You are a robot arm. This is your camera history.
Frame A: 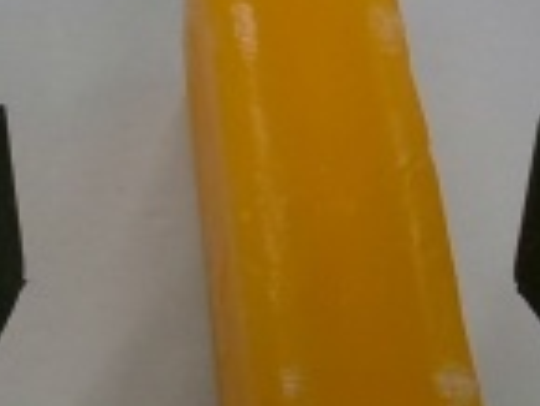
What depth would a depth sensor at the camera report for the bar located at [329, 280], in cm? 10.4
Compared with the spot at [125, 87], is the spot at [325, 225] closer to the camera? Yes
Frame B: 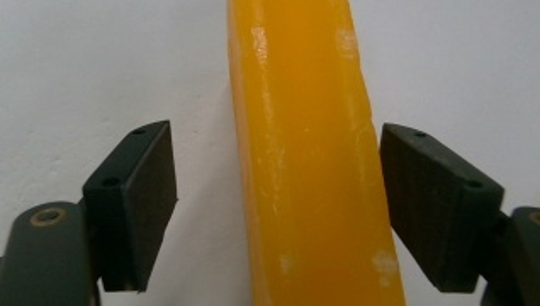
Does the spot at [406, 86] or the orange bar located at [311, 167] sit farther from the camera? spot at [406, 86]
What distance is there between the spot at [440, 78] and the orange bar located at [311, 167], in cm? 11.7
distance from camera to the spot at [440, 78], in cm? 17.0
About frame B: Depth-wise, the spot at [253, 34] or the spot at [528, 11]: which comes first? spot at [253, 34]
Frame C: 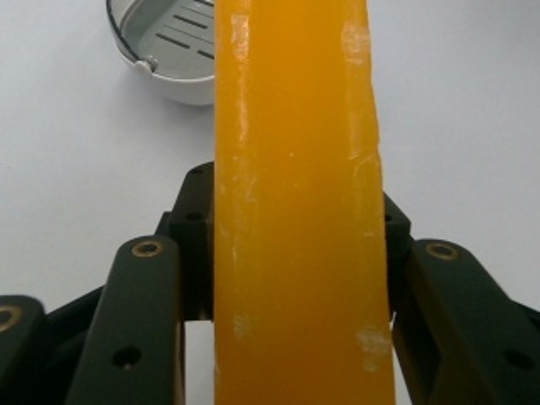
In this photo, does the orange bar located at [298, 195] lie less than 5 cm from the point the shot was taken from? No
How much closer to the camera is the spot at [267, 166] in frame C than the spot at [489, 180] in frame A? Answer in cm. 11.6
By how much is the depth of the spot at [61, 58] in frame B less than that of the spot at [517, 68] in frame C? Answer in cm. 11.3
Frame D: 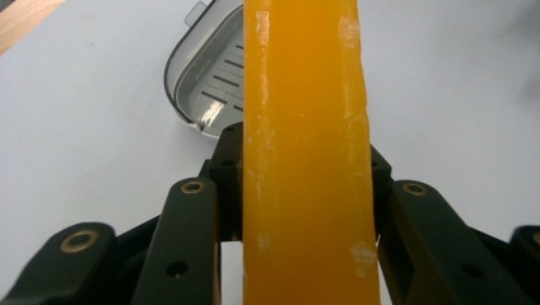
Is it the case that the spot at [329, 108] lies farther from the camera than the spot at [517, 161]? No
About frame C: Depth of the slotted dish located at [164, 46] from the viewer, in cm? 20.1
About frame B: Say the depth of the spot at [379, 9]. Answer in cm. 17.4
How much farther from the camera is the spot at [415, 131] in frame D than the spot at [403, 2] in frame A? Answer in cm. 3.7
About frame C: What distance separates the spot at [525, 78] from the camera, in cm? 26.1
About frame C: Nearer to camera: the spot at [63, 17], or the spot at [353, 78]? spot at [353, 78]
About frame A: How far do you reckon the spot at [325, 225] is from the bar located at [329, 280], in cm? 0.7
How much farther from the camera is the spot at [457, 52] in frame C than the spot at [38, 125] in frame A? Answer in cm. 8.2
